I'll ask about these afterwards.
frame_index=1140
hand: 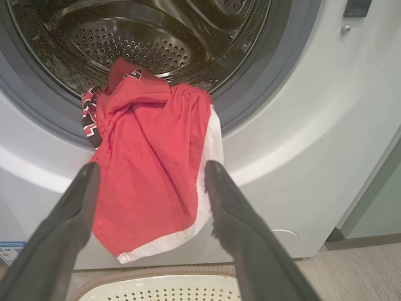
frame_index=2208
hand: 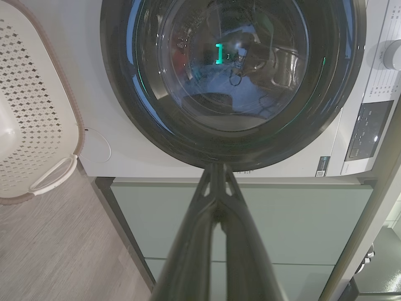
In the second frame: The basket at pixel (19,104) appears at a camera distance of 456 mm.
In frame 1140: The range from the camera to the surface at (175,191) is 320 mm.
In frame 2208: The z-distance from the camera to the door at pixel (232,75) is 434 mm.
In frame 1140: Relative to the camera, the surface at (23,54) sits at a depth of 266 mm.
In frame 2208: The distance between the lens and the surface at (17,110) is 461 mm.
